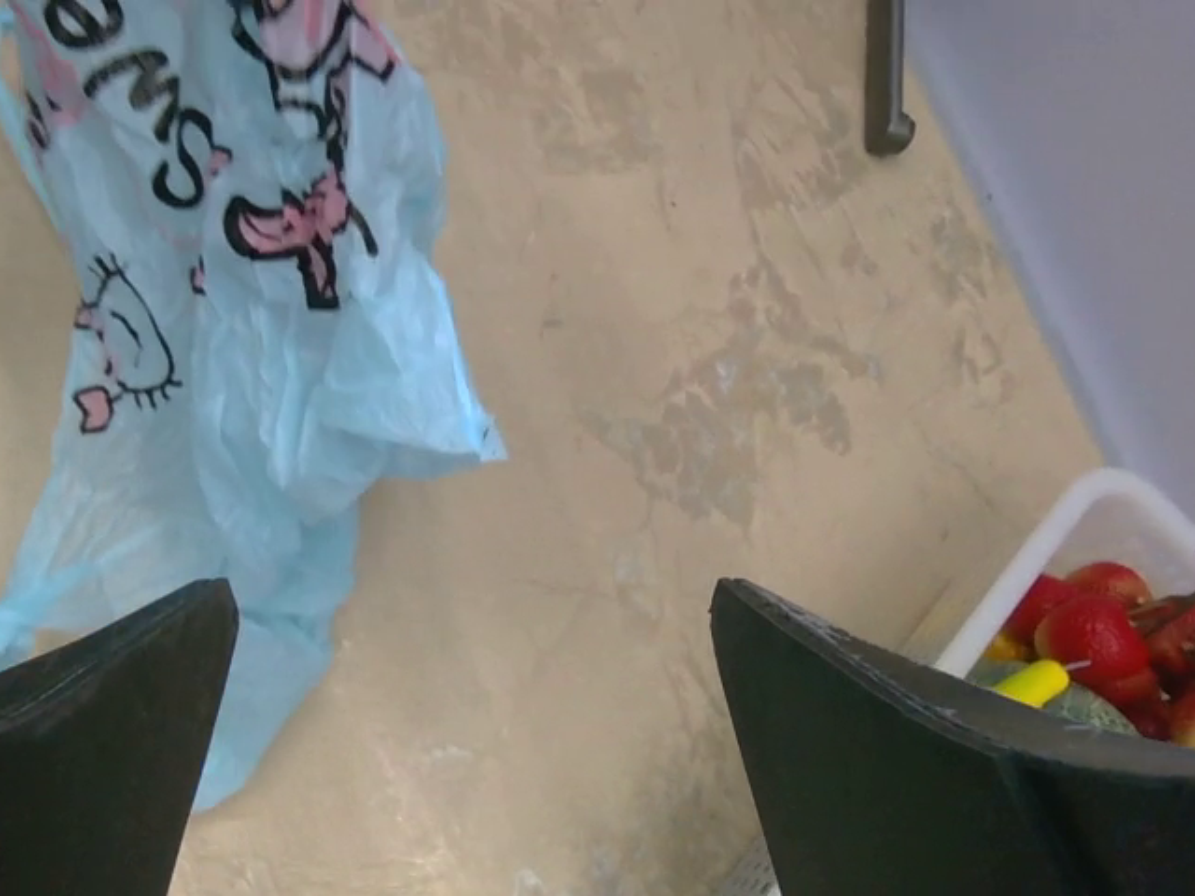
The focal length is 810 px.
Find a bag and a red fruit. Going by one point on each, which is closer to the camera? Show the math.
Bag: pixel (223, 131), depth ≈ 26.5 cm
Red fruit: pixel (1087, 635), depth ≈ 35.4 cm
Comparison: 26.5 < 35.4
Closer: bag
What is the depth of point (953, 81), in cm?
57.3
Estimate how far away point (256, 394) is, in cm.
26.9
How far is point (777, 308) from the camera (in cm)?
49.7
